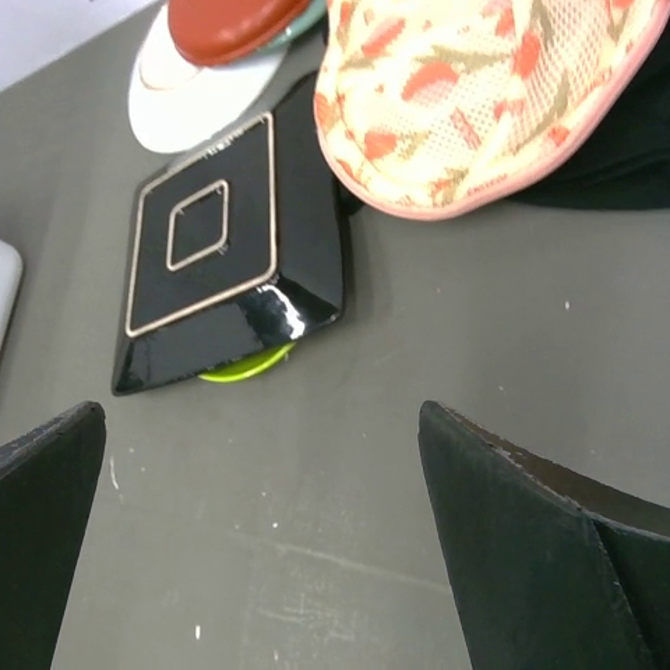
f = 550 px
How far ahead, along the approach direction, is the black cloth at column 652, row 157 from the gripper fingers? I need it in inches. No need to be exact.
5 in
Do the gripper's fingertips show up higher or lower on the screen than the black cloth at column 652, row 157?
lower
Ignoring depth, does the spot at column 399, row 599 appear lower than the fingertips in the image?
yes
